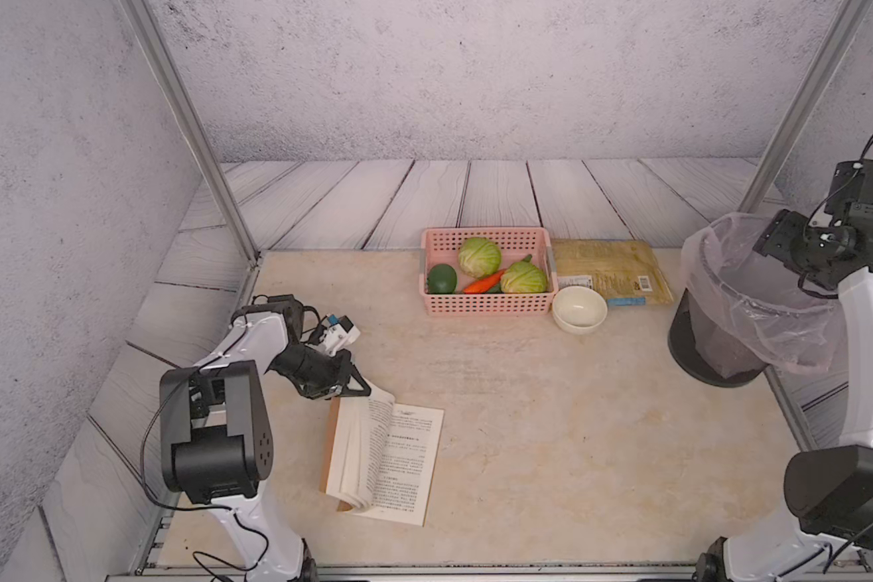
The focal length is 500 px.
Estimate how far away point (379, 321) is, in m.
1.100
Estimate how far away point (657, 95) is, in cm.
97.1
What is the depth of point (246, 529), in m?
0.547
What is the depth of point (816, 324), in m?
0.773
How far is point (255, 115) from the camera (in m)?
1.002
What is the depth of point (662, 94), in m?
0.970
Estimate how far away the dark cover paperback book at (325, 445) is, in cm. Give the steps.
Actual span ~ 14.8 cm
Edge pixels: (320, 492), (330, 398)
Span in pixels = sqrt((330 - 320)**2 + (492 - 398)**2) = 95 px
Depth = focal length * actual span / span in pixels = 500 * 14.8 / 95 = 77.9 cm
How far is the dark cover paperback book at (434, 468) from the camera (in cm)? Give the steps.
Actual span ~ 20.7 cm
Edge pixels: (422, 527), (445, 409)
Span in pixels = sqrt((445 - 422)**2 + (527 - 409)**2) = 120 px
Depth = focal length * actual span / span in pixels = 500 * 20.7 / 120 = 86.2 cm
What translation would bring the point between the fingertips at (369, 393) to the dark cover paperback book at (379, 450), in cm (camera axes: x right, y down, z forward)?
2.9, 8.2, -6.7
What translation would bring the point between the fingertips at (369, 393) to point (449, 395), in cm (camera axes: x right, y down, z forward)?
14.2, 2.2, 8.5
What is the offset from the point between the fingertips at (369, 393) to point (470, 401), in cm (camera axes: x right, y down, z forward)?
18.2, 3.1, 7.5
